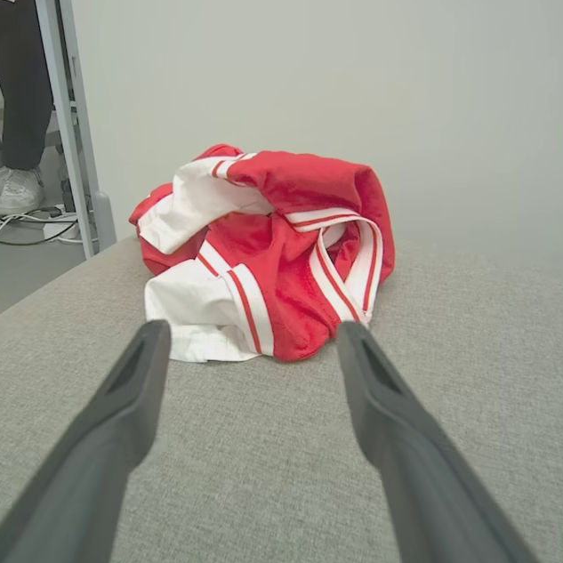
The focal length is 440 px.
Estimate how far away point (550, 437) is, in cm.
22.9
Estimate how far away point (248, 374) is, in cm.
27.1
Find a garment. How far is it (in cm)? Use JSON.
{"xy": [265, 224], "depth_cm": 31.6}
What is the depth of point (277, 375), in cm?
27.1
